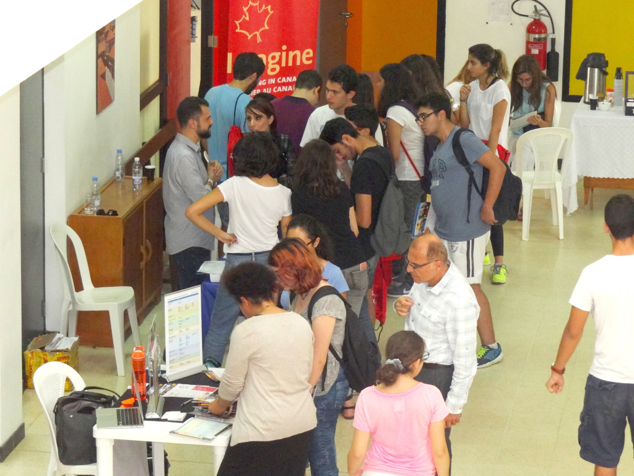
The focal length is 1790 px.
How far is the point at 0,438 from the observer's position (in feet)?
29.6

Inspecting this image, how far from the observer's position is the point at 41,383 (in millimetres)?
7641

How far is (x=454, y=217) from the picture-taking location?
34.8 feet

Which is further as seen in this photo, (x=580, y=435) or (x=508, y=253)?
(x=508, y=253)

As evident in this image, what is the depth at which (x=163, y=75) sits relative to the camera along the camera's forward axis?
17229 millimetres

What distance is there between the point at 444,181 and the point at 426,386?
4305 millimetres

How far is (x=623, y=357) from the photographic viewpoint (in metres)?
7.15

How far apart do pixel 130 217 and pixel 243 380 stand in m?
5.31

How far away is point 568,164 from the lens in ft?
58.1

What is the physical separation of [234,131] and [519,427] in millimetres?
3208

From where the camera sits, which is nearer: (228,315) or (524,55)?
(228,315)

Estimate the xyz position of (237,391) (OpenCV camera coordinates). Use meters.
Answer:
(-0.30, 0.57, 6.66)

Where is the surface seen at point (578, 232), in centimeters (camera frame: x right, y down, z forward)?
(253, -5, 1729)

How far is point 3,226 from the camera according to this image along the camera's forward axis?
9.03 m

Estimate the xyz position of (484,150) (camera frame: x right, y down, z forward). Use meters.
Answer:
(0.96, -0.50, 10.23)

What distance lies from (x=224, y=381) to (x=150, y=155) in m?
8.31

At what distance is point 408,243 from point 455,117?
12.9ft

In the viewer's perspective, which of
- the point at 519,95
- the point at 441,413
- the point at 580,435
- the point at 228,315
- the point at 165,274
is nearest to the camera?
the point at 441,413

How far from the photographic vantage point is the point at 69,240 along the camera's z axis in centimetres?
1161

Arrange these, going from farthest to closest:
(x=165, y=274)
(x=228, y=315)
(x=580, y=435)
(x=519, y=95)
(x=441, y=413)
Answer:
(x=519, y=95), (x=165, y=274), (x=228, y=315), (x=580, y=435), (x=441, y=413)

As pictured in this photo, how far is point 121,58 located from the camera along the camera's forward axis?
539 inches

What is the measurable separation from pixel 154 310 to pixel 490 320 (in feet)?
10.5

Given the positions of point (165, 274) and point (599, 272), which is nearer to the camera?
point (599, 272)
